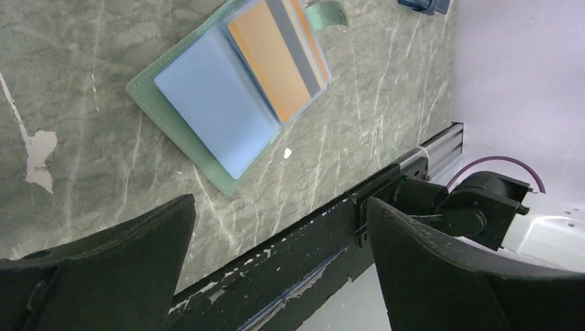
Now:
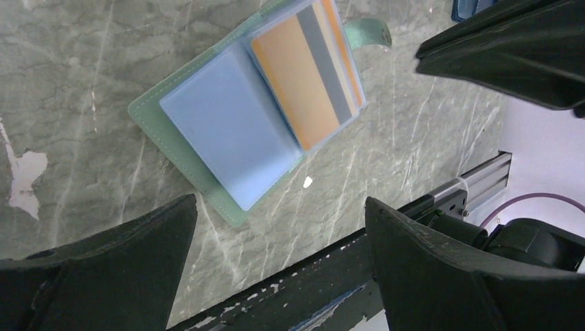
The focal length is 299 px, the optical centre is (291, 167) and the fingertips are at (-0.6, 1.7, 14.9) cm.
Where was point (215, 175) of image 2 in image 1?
[207, 147]
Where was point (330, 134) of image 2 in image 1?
[303, 107]
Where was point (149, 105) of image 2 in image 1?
[144, 83]
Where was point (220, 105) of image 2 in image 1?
[206, 82]
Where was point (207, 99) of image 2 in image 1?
[195, 77]
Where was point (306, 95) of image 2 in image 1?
[280, 72]
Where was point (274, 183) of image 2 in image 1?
[258, 154]
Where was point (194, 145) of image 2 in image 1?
[187, 119]
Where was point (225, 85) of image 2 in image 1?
[209, 64]
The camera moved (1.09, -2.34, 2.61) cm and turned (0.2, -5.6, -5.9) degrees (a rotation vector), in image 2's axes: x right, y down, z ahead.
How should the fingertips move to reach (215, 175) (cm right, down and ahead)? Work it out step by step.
Same point in image 1: (207, 147)
Lens distortion: small
Corrected for the turn = (207, 147) rotated by (-0.2, 5.6, 5.9) degrees = (240, 142)
Shift in y = 142 - 175 = -33 px
Pixels from centre = 142 - 167 = -25 px
Depth = (focal length * move down - pixels from centre * move ahead) / shift = (299 * (-2.34) - (-25) * 2.61) / (-33) = (-699.66 - (-65.25)) / (-33) = -634.41 / (-33) = 19.2 cm
Right of the camera = (x - centre x) * depth / focal length = (215 - 291) * 19.2 / 299 = -4.9 cm
Down from the camera = (y - centre y) * depth / focal length = (175 - 167) * 19.2 / 299 = 0.5 cm
Offset = (right, down, depth) - fingertips = (-4.9, 0.5, 19.2) - (-0.6, 1.7, 14.9) = (-4.3, -1.2, 4.3) cm
Is that point where the fingertips would close? no
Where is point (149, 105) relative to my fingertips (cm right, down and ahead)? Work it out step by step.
Same point in image 1: (144, 83)
Lens distortion: small
Corrected for the turn = (144, 83) rotated by (-0.2, 5.6, 5.9) degrees = (188, 75)
Shift in x = 188 - 149 = 39 px
Pixels from centre = 188 - 291 = -103 px
Depth = (focal length * move right - pixels from centre * move ahead) / shift = (299 * 1.09 - (-103) * 2.61) / 39 = (325.91 - (-268.83)) / 39 = 594.74 / 39 = 15.2 cm
Right of the camera = (x - centre x) * depth / focal length = (149 - 291) * 15.2 / 299 = -7.2 cm
Down from the camera = (y - centre y) * depth / focal length = (105 - 167) * 15.2 / 299 = -3.2 cm
Offset = (right, down, depth) - fingertips = (-7.2, -3.2, 15.2) - (-0.6, 1.7, 14.9) = (-6.6, -4.9, 0.3) cm
Is that point where the fingertips would close? no
